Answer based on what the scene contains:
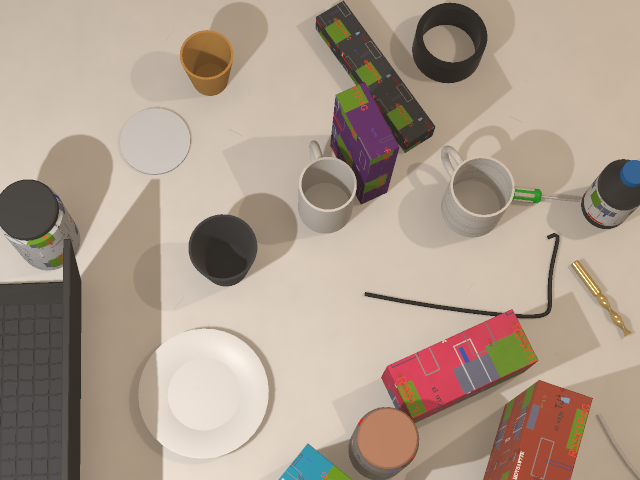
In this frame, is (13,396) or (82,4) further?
(82,4)

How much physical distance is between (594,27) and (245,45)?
0.472 metres

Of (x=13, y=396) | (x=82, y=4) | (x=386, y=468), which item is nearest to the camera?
(x=386, y=468)

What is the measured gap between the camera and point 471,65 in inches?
60.28

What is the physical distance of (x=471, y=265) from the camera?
4.929ft

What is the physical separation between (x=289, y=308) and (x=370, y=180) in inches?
7.61

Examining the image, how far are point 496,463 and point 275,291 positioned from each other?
0.346 meters

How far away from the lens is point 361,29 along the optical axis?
1545mm

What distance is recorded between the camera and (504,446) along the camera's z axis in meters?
1.348

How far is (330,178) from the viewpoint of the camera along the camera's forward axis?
150.3cm

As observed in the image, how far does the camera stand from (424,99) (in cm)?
156.1

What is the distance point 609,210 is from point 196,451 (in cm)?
58.4

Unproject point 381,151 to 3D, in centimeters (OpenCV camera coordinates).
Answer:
(7.1, -10.2, 135.5)

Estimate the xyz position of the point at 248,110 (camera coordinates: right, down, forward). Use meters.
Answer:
(-0.094, -0.170, 1.550)

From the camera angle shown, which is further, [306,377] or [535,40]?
[535,40]

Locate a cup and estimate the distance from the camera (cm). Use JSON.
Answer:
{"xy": [207, 61], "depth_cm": 155.6}

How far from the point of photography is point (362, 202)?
1512 mm

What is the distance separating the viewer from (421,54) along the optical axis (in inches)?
60.30
